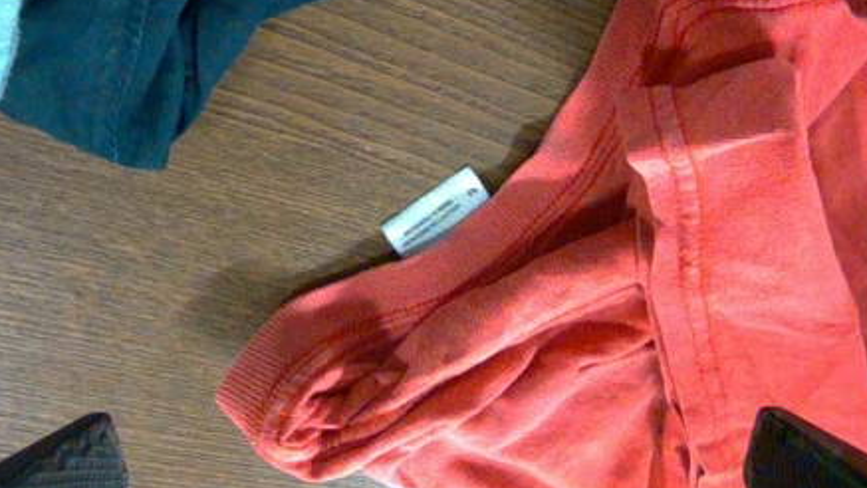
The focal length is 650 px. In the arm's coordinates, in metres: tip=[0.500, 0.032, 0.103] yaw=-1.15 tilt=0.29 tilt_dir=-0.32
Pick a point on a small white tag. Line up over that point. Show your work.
Small white tag: pixel (441, 209)
Where the gripper would land: (370, 243)
Gap right in the image ≈ 0.022 m
Gap up in the image ≈ 0.010 m
Image right, in the arm's axes = (cos(yaw), sin(yaw)) = (cos(-1.15), sin(-1.15)) = (0.408, -0.913)
Image up, in the arm's axes = (-sin(yaw), cos(yaw)) = (0.913, 0.408)
Move = gap right · image right + gap up · image up = 0.022 · (0.408, -0.913) + 0.010 · (0.913, 0.408) = (0.018, -0.016) m
New position = tip + move = (0.500, 0.032) + (0.018, -0.016) = (0.518, 0.016) m
Length of the move = √(0.018² + (-0.016)²) = 0.024 m
Lined up before the move (within 0.02 m)? 0.024 ≥ 0.02, so no
